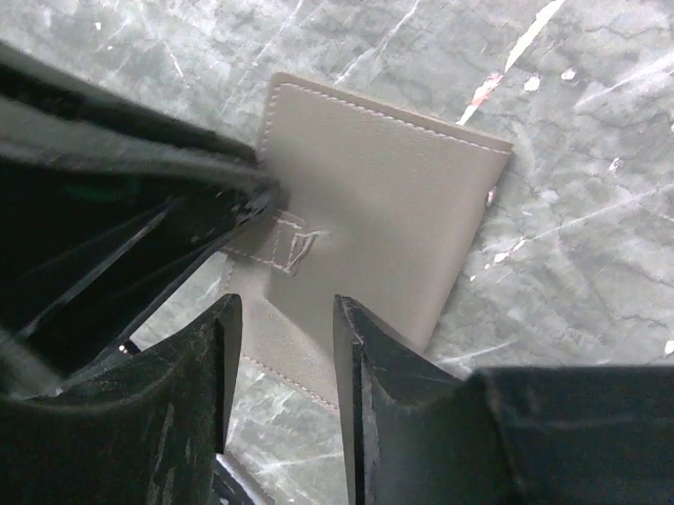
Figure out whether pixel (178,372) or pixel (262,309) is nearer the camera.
Pixel (178,372).
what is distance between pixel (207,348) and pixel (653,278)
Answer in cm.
11.9cm.
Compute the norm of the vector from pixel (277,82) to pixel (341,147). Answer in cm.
3.4cm.
